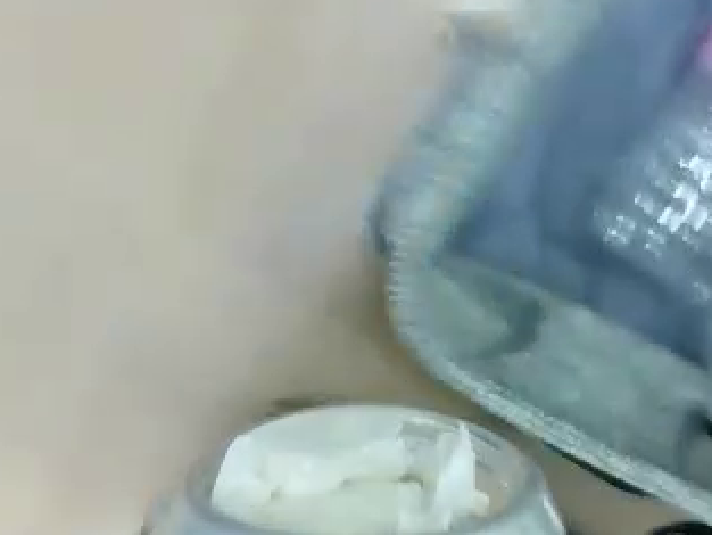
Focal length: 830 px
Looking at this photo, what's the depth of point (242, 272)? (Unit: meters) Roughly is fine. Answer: approx. 0.32 m
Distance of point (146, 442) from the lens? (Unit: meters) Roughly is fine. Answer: approx. 0.34 m
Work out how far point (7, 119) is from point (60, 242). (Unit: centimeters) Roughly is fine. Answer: approx. 6 cm
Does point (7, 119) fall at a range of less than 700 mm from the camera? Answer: yes
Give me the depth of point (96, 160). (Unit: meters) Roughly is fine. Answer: approx. 0.32 m
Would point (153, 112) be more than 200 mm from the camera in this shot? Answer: yes
